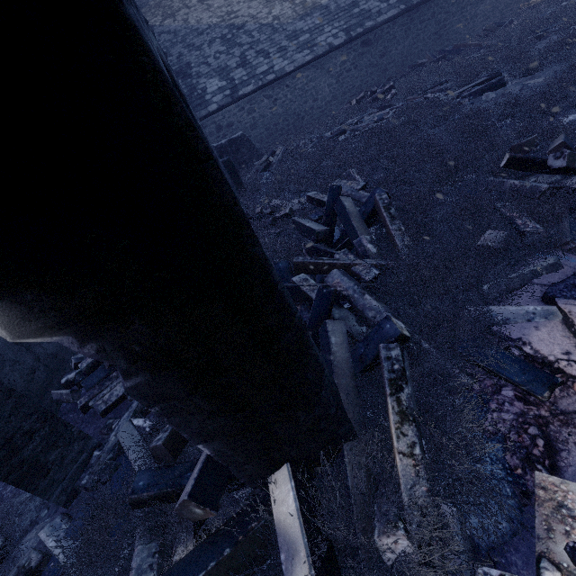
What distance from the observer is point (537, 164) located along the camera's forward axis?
3785 millimetres

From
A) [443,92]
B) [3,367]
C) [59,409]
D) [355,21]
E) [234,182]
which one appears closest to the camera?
[3,367]

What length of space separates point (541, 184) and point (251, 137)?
44.7 ft

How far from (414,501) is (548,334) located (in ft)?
5.57

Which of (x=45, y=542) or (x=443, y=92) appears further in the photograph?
(x=443, y=92)

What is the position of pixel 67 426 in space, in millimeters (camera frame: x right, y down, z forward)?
(-2329, 1462, 3049)

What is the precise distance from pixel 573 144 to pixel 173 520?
6595 mm

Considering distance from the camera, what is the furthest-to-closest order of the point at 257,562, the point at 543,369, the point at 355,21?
the point at 355,21 → the point at 543,369 → the point at 257,562

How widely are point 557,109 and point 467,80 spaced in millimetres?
4623

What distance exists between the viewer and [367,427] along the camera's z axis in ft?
7.49

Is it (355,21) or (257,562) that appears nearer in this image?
(257,562)

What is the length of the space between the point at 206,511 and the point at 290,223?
185 inches

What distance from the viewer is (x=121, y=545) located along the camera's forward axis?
2328 mm

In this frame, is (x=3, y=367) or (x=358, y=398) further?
(x=3, y=367)

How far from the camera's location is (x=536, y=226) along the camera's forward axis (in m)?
2.89

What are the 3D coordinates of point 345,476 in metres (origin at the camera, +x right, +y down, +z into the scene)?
(0.38, 1.27, 1.94)

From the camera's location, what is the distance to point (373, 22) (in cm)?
1374

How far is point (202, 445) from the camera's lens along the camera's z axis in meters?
1.68

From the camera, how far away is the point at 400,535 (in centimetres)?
156

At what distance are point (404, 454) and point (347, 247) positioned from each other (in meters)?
3.12

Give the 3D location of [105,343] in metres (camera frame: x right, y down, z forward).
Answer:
(-0.76, 0.23, 1.21)

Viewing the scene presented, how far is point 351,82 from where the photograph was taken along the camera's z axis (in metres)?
14.6

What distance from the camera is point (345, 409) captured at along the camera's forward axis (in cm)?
204
